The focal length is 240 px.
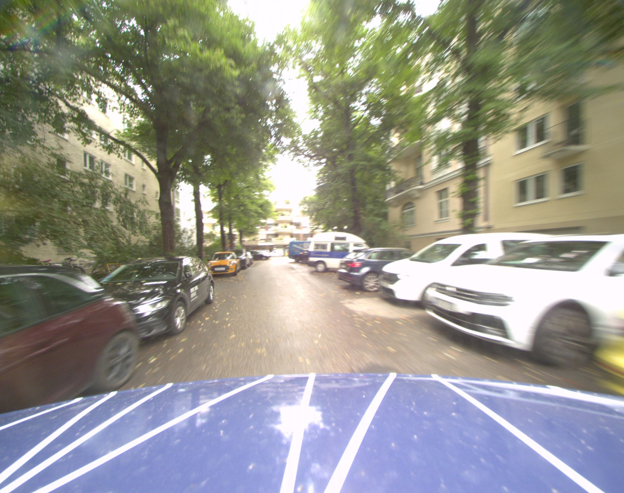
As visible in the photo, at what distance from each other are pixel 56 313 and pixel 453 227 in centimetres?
2004

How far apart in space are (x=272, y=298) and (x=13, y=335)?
6.02m

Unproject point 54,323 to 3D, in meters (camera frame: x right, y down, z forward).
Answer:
(-2.48, 0.74, 2.27)

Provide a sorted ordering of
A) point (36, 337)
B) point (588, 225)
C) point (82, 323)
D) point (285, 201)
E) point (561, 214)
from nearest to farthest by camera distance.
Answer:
point (36, 337), point (82, 323), point (588, 225), point (561, 214), point (285, 201)

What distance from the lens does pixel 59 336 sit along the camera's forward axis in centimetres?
213

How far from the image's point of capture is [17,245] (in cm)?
559

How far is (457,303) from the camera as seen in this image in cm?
340

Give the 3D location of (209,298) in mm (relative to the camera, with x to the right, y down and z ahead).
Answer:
(-2951, 1490, 6805)

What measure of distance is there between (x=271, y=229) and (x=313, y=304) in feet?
172

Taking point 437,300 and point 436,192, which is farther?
point 436,192

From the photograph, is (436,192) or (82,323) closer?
(82,323)

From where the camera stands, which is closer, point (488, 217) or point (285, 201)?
point (488, 217)

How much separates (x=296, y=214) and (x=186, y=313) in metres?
54.7

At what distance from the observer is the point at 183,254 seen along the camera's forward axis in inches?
589

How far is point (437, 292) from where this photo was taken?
395 centimetres

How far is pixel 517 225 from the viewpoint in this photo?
12869 millimetres

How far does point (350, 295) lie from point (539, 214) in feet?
36.6

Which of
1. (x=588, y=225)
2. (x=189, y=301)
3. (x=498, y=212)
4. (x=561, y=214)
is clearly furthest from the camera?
(x=498, y=212)

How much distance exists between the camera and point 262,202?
117 feet

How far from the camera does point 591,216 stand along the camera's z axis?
9907 millimetres

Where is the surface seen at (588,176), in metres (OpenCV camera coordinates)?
(11.54, -2.93, 10.04)

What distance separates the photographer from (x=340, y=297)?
7.65 meters

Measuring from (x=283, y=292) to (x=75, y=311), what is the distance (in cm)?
630
